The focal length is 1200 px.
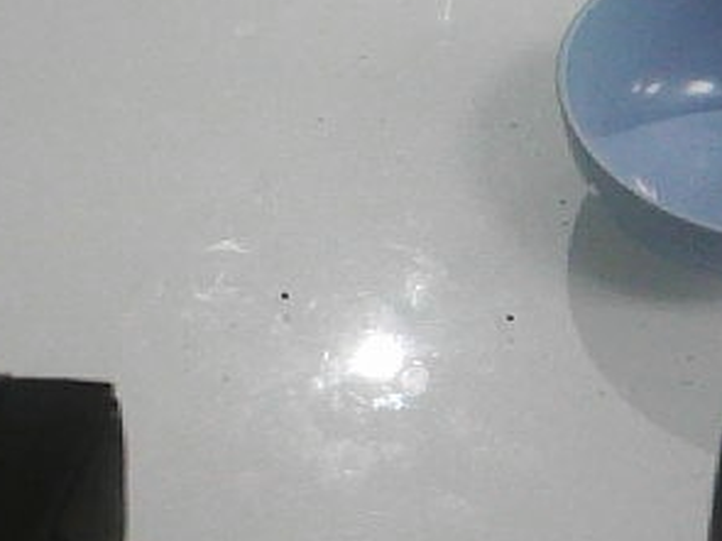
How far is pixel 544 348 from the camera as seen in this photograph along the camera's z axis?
403 mm

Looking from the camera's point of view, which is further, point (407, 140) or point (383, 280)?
point (407, 140)

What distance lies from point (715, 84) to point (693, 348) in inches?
4.47

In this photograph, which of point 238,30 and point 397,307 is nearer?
point 397,307

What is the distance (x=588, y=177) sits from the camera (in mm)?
391

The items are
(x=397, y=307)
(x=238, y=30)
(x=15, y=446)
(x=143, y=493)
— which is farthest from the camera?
(x=238, y=30)

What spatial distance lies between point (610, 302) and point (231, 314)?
13.1cm

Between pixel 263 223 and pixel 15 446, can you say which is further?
pixel 263 223

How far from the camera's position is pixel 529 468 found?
1.241ft

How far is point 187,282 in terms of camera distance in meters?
0.428

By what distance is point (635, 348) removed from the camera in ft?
1.316

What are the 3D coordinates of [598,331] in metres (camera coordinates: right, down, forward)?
(0.081, 0.021, 0.406)

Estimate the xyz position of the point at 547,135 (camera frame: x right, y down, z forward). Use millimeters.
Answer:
(72, -52, 459)

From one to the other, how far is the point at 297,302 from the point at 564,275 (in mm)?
94

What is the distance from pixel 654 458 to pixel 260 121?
0.657 ft

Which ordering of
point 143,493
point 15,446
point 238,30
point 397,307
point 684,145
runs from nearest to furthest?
point 15,446, point 143,493, point 397,307, point 684,145, point 238,30

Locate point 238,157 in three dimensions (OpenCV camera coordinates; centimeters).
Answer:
(-4.7, -4.3, 46.1)

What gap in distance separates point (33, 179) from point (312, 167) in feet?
0.343

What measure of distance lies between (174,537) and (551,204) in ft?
0.580

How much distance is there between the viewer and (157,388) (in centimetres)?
40.3

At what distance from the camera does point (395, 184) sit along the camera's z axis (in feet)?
1.471

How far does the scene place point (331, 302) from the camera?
16.50 inches

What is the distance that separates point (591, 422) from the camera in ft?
1.266
